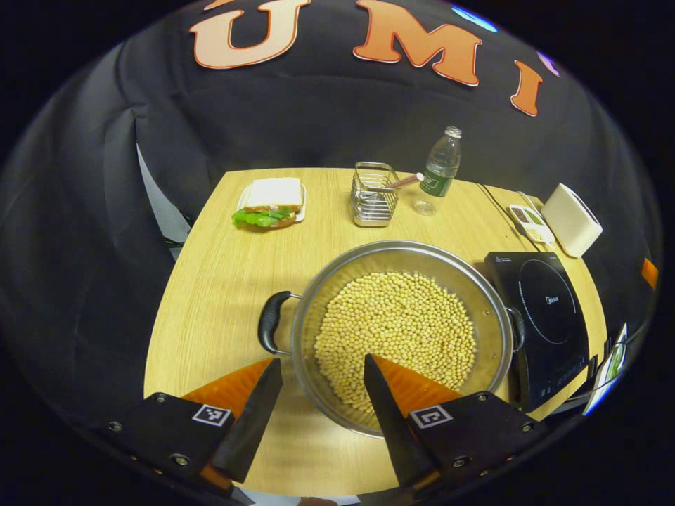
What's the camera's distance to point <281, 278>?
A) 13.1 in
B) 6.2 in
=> A
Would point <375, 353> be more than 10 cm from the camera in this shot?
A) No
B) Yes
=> B
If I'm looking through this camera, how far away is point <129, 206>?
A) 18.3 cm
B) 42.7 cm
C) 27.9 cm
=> B
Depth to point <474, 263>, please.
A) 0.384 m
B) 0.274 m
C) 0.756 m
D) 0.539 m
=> A
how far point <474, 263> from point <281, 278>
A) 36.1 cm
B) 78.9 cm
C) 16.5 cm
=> A
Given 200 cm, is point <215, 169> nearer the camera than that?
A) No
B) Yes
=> B
